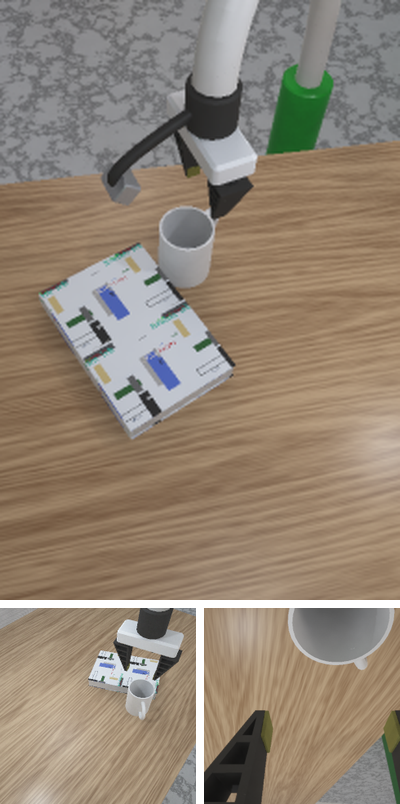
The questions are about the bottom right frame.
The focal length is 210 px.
Prompt: distance camera the point at (256, 646)
Give it in inches. Return JSON.
Response: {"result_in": 10.8}

Prompt: Let me know the depth of the point at (290, 747). Give it in inches. Return JSON.
Response: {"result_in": 19.4}

Prompt: i need the depth for the point at (349, 701)
Give it in inches. Return JSON.
Response: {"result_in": 14.0}

